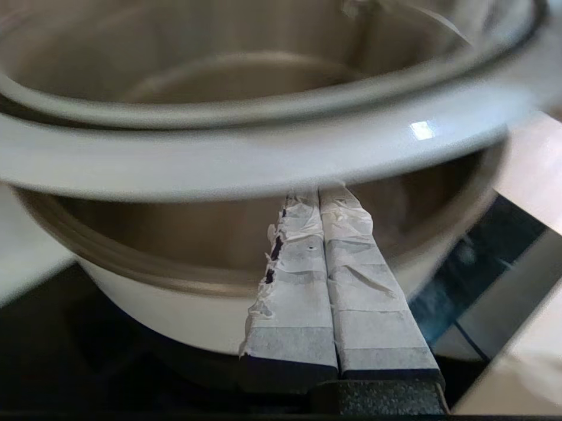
Need depth of point [284, 75] from the camera. Give it in inches. Digits only.
Answer:
13.9
How far does point [503, 309] lie from the point of view of this shot, in inches? Digits only.
Answer:
10.9
What is the distance between point [503, 309] and point [506, 394], measured point to point, in inches? Digits only.
Answer:
2.4
Which is nearest the camera out of point [395, 184] and point [506, 394]?
Answer:
point [506, 394]
Guess how far point [332, 16] is from the lens. Give it in inches. Digits only.
Answer:
13.1
